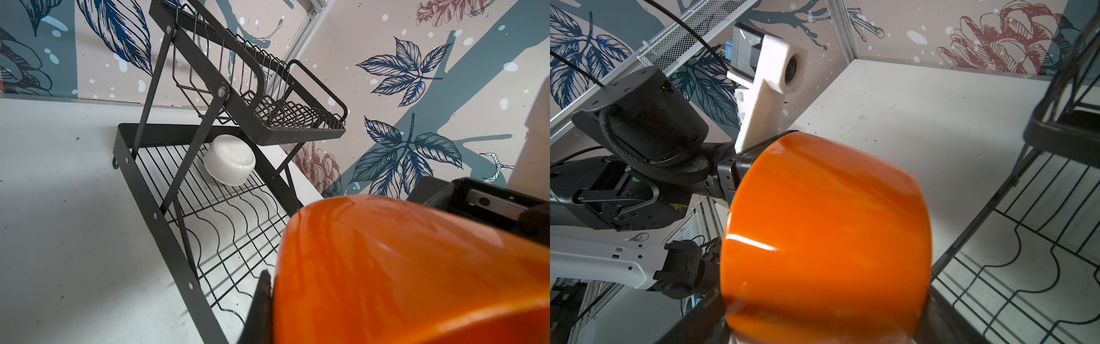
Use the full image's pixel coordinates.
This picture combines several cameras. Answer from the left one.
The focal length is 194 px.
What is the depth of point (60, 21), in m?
0.311
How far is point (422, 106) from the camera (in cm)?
54.4
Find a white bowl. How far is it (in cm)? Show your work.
Pixel: (229, 162)
Edges: (207, 149), (251, 172)
Size in pixels = √((251 - 207)² + (172 - 149)²) = 50 px
True size ≈ 9.9 cm
Depth = focal length × true size / size in pixels = 194 × 9.9 / 50 = 38.4 cm
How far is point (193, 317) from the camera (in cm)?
23.3
